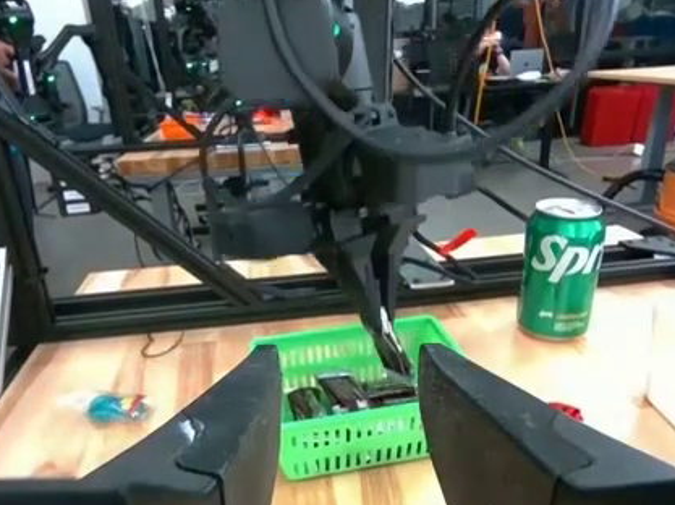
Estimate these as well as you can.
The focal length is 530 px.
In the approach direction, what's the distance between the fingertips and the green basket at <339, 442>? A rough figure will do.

18 cm

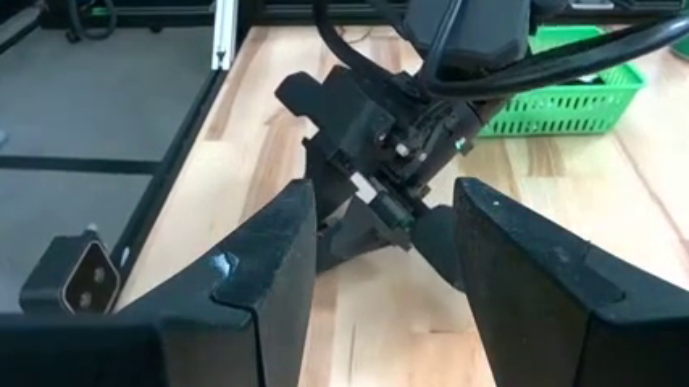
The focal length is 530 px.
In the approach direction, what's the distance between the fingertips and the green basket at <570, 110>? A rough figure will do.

31 cm

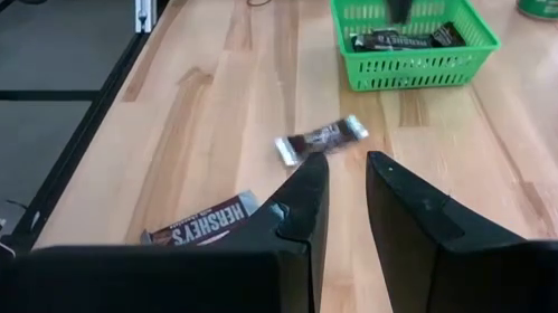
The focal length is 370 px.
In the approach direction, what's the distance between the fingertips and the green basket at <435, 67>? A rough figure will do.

25 cm

